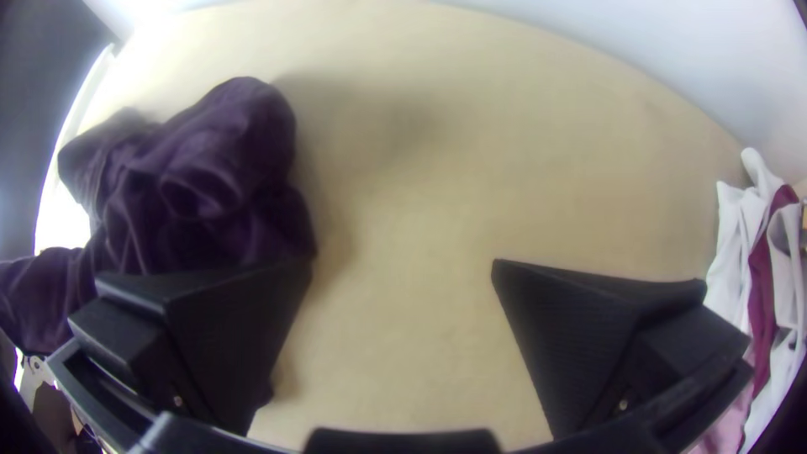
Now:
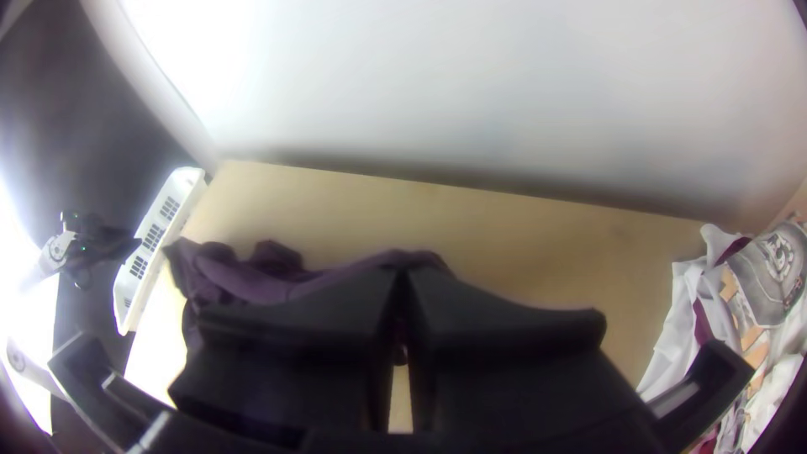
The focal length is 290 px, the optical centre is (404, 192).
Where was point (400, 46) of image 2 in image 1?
out of view
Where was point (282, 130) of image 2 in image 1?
out of view
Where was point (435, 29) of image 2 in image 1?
out of view
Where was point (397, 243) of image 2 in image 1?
[276, 72]
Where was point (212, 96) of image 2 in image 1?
out of view
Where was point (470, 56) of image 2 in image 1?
out of view
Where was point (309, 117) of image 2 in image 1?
out of view
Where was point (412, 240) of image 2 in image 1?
[299, 66]
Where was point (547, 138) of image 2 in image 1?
out of view
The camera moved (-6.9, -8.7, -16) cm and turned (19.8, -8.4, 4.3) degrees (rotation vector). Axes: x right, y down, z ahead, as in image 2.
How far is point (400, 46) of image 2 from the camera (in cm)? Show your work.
In image 1: out of view, so can't triangulate
Estimated depth ~ 39.3 cm
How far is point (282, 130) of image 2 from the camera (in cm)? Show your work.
In image 1: out of view, so can't triangulate
Estimated depth ~ 70.8 cm
